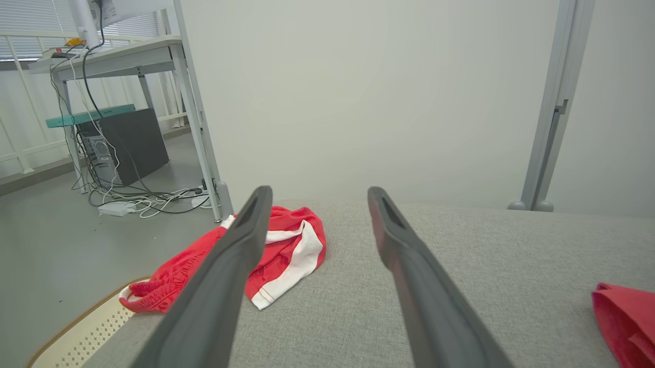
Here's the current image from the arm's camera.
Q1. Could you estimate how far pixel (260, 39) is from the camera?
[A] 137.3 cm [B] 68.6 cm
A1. [B]

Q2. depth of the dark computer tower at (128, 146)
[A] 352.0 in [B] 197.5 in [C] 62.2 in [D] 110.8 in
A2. [C]

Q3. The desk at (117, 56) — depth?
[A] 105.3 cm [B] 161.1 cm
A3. [A]

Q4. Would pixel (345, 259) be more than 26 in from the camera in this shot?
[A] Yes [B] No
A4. [B]

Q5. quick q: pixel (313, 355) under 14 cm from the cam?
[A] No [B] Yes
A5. [A]

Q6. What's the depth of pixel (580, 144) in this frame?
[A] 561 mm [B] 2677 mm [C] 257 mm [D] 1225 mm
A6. [A]

